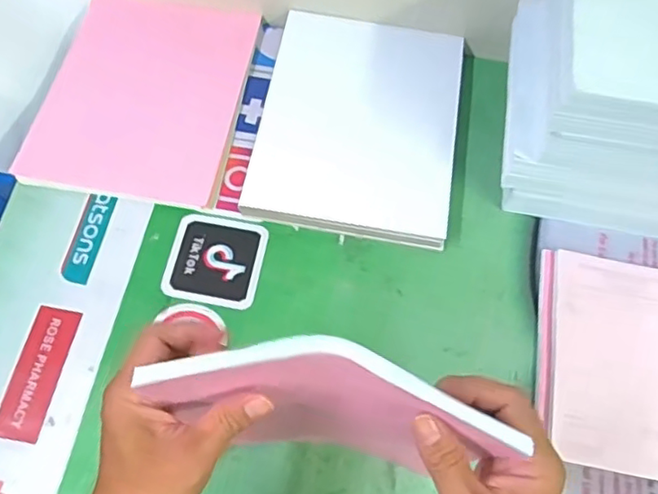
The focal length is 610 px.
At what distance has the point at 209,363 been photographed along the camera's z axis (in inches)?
12.40

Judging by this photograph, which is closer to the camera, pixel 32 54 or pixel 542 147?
pixel 542 147

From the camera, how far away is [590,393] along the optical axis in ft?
1.916

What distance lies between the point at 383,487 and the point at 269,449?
0.109 m

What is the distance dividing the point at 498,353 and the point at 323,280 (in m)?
0.189

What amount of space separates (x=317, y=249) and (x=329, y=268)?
2.4 centimetres

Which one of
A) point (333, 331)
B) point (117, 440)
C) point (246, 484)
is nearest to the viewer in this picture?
point (117, 440)

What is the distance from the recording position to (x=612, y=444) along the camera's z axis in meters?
0.567

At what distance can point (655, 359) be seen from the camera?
23.27 inches

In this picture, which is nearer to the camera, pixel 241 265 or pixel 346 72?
pixel 241 265

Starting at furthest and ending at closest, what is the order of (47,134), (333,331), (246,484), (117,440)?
(47,134) → (333,331) → (246,484) → (117,440)

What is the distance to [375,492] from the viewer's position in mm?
543

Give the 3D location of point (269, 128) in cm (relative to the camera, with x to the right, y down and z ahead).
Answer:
(-6.5, -13.0, 66.7)

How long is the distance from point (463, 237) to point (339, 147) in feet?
0.551

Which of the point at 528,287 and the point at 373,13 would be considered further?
the point at 373,13

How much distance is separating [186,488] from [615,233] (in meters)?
0.535

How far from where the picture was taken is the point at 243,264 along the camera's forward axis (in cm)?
62.4

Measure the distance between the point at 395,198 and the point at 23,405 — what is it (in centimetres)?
41.7

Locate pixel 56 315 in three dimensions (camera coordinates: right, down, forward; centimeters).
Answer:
(-26.8, 6.7, 59.2)

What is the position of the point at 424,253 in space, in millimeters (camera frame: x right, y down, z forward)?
(101, 7, 639)

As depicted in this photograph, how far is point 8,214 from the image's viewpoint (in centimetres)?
64.7

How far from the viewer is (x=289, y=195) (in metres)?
0.647

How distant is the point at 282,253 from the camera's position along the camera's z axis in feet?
2.082
